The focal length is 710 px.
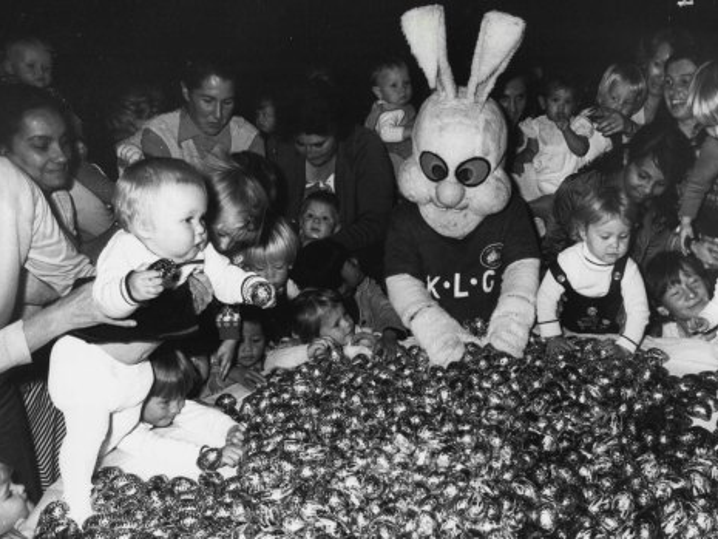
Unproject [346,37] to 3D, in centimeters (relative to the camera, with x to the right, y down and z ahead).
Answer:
(-3, -51, 156)

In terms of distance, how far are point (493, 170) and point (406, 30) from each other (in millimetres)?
314

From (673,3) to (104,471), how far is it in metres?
1.44

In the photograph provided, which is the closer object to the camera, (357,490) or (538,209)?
(357,490)

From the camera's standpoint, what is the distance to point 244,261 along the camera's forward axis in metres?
1.40

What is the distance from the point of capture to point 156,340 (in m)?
1.00

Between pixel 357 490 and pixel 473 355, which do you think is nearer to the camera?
pixel 357 490

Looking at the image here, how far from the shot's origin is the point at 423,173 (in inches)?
55.3

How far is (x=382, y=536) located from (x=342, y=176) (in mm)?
908

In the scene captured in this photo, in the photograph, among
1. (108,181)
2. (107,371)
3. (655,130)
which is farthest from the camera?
(655,130)

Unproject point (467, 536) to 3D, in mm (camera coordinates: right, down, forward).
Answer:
(151, 372, 989)

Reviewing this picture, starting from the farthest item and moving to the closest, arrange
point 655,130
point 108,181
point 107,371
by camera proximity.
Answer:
1. point 655,130
2. point 108,181
3. point 107,371

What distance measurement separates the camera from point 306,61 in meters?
1.61

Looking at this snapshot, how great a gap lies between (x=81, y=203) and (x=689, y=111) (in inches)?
49.7

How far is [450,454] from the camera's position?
1.12 m

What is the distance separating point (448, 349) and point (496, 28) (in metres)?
0.60

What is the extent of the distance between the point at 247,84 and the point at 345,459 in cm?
88

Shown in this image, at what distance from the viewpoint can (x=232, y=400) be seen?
4.36ft

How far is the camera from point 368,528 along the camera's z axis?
1019 mm

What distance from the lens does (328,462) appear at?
1.15m

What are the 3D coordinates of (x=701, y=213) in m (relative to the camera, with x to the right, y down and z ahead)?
(0.76, -0.12, 1.55)

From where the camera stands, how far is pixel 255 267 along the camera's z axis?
142cm

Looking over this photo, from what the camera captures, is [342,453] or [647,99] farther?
[647,99]
